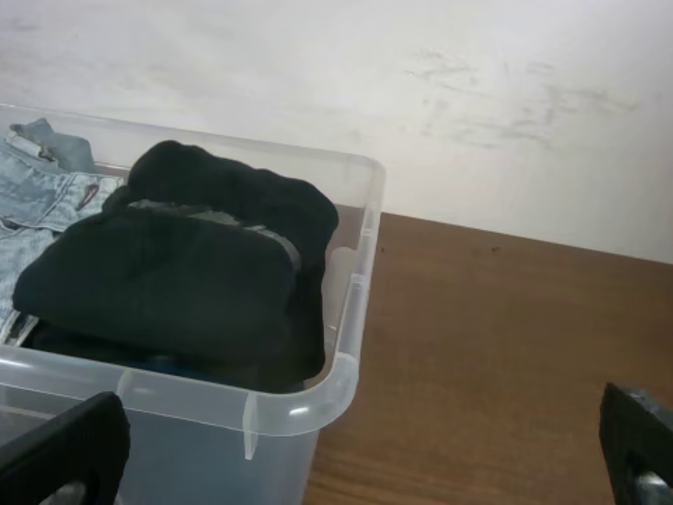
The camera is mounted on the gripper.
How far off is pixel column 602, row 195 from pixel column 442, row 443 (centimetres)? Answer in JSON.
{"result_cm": 43.6}
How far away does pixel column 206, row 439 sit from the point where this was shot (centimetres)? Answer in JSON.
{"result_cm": 18.9}
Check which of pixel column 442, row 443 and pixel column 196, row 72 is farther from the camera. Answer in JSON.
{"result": "pixel column 196, row 72"}
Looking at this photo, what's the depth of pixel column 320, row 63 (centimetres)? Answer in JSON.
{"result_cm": 56.2}
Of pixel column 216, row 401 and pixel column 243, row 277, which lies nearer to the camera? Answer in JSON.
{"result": "pixel column 216, row 401"}
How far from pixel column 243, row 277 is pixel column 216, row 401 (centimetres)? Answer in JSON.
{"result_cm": 6.8}
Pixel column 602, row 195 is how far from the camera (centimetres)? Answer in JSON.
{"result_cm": 57.7}
